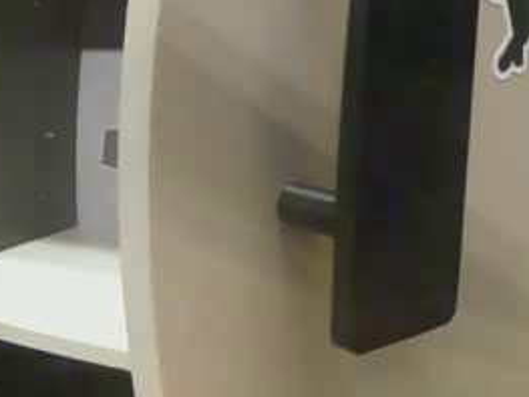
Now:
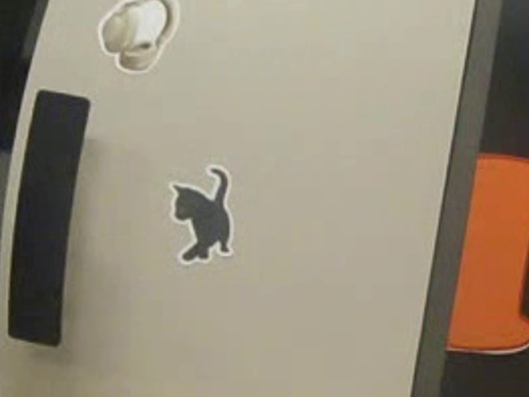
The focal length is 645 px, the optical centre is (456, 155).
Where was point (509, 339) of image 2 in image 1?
out of view
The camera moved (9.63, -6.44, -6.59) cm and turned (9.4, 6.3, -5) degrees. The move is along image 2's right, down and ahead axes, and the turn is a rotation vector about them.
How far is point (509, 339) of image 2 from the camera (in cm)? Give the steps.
In image 1: out of view, so can't triangulate
Depth by eye ≈ 91.5 cm
